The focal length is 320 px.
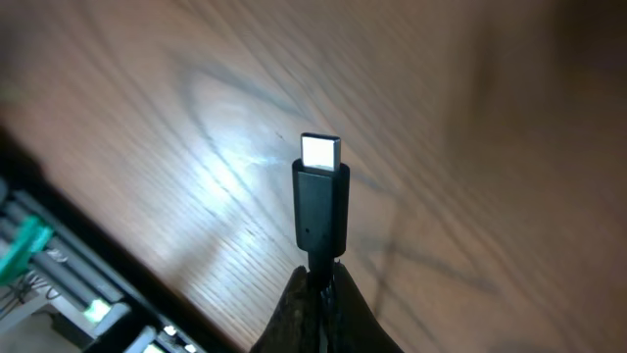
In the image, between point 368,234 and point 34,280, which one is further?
point 34,280

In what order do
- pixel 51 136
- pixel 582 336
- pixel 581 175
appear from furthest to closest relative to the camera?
pixel 51 136
pixel 582 336
pixel 581 175

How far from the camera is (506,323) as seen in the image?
0.24 m

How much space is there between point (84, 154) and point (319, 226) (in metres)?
0.27

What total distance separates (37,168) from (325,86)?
264mm

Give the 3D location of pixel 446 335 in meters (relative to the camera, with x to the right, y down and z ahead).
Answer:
(0.109, 0.129, 0.253)

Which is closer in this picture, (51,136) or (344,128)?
(344,128)

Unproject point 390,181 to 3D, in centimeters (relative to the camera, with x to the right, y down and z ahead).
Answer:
(5.9, 0.5, 23.3)

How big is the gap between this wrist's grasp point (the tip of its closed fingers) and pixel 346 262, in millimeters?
166

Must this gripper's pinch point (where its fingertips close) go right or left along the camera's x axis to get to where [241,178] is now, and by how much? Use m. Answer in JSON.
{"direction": "left", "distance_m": 0.054}

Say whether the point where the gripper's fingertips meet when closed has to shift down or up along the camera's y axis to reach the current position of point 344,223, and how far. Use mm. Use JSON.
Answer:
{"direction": "up", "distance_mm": 22}

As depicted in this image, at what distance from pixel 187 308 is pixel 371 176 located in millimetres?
205

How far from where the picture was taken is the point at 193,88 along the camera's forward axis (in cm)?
23.9

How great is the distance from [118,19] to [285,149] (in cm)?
15.8

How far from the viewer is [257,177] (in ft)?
0.81

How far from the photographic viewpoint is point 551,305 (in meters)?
0.23

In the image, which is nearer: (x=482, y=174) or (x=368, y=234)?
(x=482, y=174)

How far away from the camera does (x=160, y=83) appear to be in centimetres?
24.1

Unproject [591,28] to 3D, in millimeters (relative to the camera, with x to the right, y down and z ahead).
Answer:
(172, -89, 193)

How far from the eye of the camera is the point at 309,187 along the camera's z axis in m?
0.08

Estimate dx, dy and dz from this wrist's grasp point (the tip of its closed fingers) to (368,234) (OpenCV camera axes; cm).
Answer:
(4.5, 1.1, 15.1)

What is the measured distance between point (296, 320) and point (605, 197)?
0.824ft

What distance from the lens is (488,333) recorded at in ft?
0.81

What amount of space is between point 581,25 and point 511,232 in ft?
0.46

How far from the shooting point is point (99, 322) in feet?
0.93

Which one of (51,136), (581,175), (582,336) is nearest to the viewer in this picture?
(581,175)

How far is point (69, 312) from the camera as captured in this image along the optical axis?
290 millimetres
